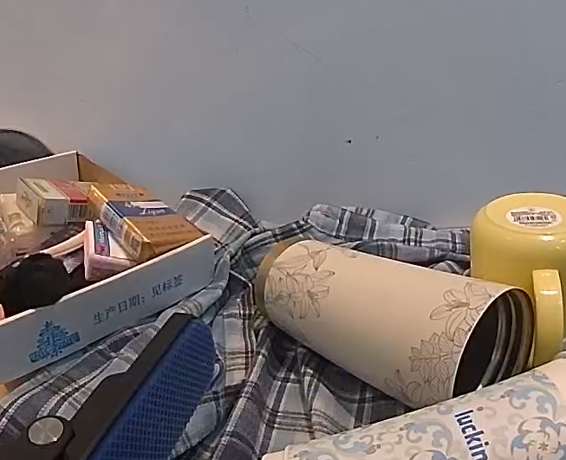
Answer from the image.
**Question:** For this image, determine the depth of the yellow mug at <537, 253>. Measure in cm. Just the number.
**Answer:** 27

**Question:** What's the distance to the cream flowered tumbler at <394, 322> from the camera position? Measure in cm. Just the number.
**Answer:** 26

**Question:** Estimate the camera's range to the spot at pixel <361, 391>. Measure in cm. Just the number.
**Answer:** 31

**Question:** Tell me if the spot at pixel <550, 0> is nearer to the camera than 20 centimetres.
**Answer:** No.

**Question:** How much more remote from the camera is the spot at pixel <484, 223> than the spot at pixel <465, 309>? Measure in cm. Just the number.
**Answer:** 6

**Question:** i need the depth for the spot at pixel <217, 136>
Measure in cm. Just the number.
**Answer:** 50

**Question:** The spot at pixel <484, 223> to the cream flowered tumbler at <394, 322>, how far? Measure in cm. Just the number.
**Answer:** 9

**Question:** For the spot at pixel <172, 434> and the spot at pixel <387, 307>, whose distance to the camera is larger?
**Answer:** spot at pixel <387, 307>

